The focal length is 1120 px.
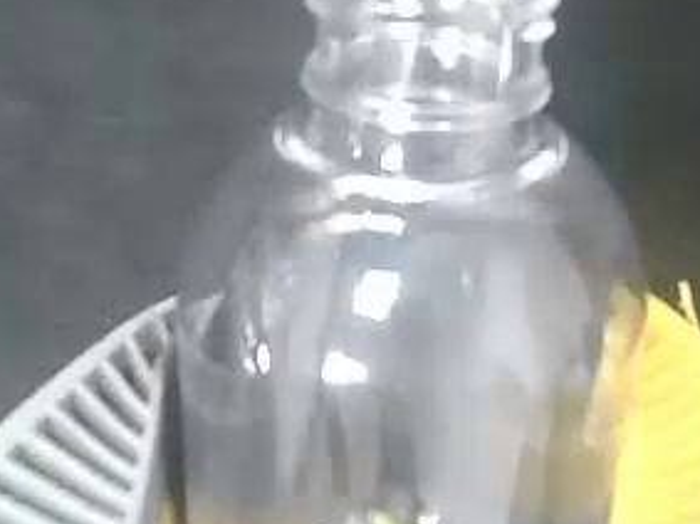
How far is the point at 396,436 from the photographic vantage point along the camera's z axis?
101 mm

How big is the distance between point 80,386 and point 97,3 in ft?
0.239

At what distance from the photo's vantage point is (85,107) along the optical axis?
6.67 inches

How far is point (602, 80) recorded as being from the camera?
0.158 metres

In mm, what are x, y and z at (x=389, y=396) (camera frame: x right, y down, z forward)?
(3, 12, 100)

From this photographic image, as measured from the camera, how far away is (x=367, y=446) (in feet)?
0.330

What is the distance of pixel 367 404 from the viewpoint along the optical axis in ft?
0.328

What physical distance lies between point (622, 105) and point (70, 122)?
0.082 meters

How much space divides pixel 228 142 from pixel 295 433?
7.6 cm

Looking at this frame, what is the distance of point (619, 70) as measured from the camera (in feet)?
0.517

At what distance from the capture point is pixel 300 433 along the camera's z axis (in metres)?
0.102

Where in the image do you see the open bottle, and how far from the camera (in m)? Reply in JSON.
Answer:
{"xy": [399, 406], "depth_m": 0.100}

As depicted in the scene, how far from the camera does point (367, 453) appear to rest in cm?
10.1

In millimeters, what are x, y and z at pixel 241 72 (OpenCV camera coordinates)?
(-16, -28, 165)
